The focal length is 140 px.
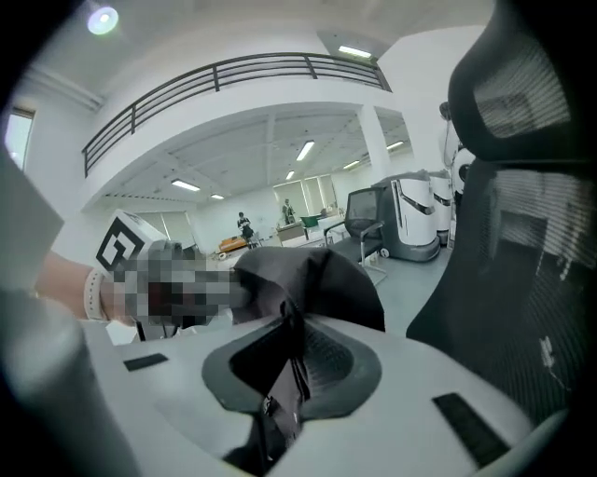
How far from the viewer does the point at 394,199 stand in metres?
1.420

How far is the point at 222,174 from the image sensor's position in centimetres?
349.9

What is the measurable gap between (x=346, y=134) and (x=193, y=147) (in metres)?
3.270

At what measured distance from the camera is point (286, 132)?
2478 mm

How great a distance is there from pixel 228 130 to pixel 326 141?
8.378 ft

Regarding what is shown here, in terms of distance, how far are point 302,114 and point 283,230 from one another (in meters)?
2.910

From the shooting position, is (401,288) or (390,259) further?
(390,259)

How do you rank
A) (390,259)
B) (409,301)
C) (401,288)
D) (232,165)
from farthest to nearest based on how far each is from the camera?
(232,165) → (390,259) → (401,288) → (409,301)

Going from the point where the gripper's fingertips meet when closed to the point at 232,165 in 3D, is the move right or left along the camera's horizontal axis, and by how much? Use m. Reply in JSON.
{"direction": "left", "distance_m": 1.718}

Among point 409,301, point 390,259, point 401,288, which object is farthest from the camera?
point 390,259

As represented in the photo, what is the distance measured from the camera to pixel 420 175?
3.816ft

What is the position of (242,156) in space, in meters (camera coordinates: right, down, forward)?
(-1.347, -2.093, 2.915)

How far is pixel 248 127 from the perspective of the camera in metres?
1.930

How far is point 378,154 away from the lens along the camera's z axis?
1.783 m

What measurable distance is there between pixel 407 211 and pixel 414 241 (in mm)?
360

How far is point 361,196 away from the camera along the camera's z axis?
1.424 m

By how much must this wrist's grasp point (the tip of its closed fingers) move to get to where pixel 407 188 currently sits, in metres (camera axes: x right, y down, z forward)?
(1.188, -0.653, 1.150)

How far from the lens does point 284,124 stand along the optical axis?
2.154m

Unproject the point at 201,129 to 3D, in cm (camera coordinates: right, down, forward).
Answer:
(-125.8, -148.4, 132.3)

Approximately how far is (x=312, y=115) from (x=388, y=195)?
6.674 feet

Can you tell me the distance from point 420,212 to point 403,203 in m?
0.212

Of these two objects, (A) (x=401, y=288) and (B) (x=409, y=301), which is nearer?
(B) (x=409, y=301)

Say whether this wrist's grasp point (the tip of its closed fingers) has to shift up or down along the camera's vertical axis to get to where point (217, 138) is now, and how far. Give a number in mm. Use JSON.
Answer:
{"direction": "up", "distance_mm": 1892}

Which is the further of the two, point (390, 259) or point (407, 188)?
point (390, 259)

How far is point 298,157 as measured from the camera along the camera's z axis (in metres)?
3.492

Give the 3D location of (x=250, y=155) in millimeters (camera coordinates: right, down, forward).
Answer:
(-1174, -2164, 3012)

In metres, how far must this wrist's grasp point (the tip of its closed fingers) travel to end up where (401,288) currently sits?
1.496
